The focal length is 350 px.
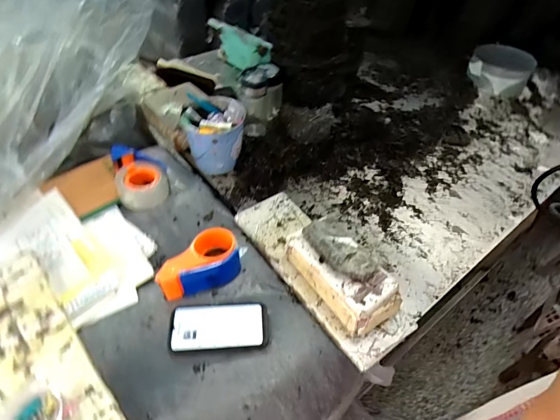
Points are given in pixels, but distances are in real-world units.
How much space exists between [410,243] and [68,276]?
0.68 meters

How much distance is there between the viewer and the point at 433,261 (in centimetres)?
72.7

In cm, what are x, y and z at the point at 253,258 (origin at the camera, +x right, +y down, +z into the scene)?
(-5.4, 9.7, 70.3)

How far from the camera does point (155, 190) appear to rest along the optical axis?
76.0cm

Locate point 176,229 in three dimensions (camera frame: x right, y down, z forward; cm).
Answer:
(-21.8, 4.2, 74.3)

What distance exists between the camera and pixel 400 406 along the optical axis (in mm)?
1161

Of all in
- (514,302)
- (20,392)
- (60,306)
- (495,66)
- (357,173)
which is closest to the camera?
(20,392)

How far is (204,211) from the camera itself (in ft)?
2.55

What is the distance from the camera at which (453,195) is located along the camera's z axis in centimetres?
86.3

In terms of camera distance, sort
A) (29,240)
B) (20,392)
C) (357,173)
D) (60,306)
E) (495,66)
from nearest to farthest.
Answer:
(20,392), (60,306), (29,240), (357,173), (495,66)

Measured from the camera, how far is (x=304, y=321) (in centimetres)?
62.6

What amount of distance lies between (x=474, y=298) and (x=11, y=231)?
1.54m

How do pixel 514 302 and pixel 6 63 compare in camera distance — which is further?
pixel 514 302

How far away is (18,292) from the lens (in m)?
0.60

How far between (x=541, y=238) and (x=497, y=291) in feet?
0.93

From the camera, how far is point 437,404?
116.5 centimetres

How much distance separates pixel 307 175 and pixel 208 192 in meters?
0.25

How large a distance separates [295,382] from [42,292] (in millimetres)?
454

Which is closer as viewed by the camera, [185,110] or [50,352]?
[50,352]

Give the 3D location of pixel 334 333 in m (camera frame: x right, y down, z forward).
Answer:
(0.093, 0.211, 0.599)

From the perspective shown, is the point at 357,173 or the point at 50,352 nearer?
the point at 50,352

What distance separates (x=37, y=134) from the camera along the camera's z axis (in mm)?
767

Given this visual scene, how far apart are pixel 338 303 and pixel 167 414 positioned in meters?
0.31
